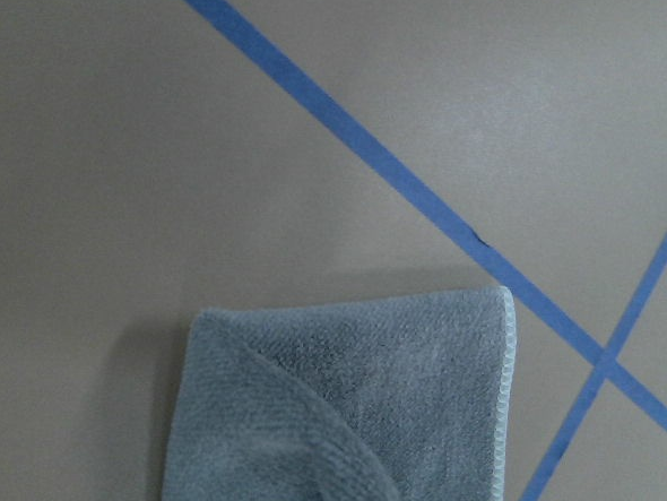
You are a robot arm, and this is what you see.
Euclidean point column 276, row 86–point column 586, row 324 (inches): 7.4
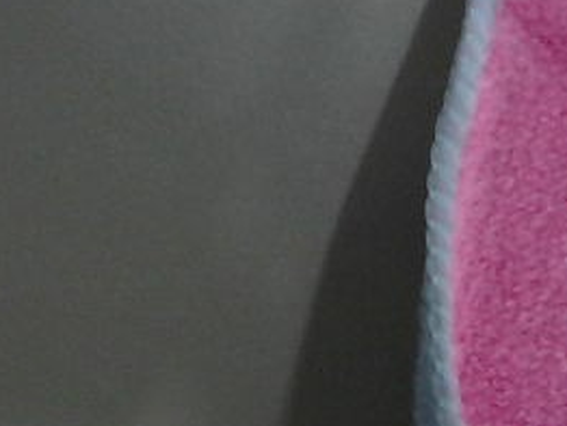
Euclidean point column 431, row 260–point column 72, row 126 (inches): 2.4
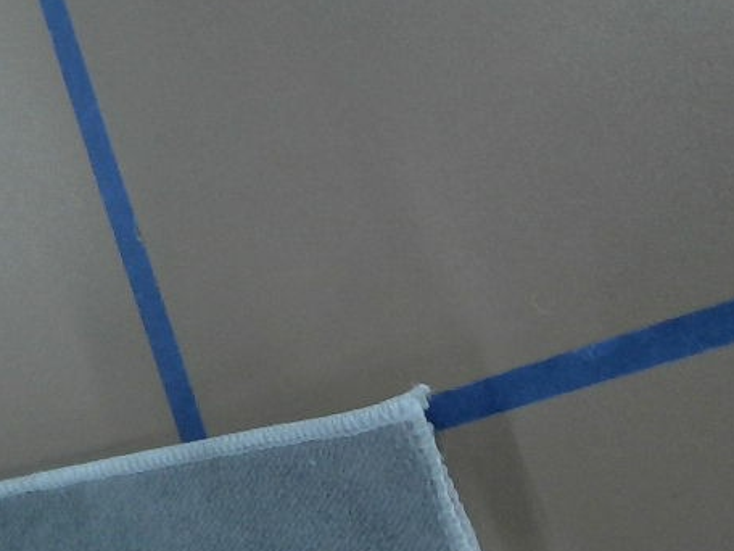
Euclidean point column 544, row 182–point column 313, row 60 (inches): 3.1
